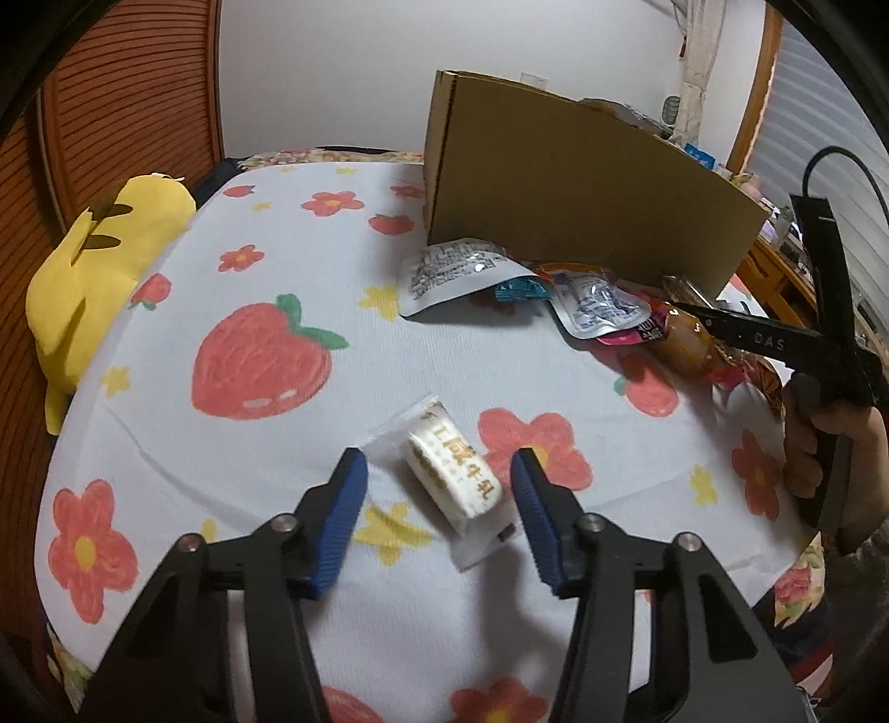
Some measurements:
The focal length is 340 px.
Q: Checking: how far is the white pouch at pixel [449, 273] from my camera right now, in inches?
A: 7.2 inches.
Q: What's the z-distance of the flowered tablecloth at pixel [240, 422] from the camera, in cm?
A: 12.6 centimeters.
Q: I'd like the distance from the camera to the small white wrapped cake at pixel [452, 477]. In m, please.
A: 0.113 meters.
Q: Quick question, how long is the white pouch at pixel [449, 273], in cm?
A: 6.7 centimeters.
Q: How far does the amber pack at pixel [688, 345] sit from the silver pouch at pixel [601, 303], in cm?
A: 6.2 centimeters.
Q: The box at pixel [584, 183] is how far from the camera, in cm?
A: 18.5 centimeters.
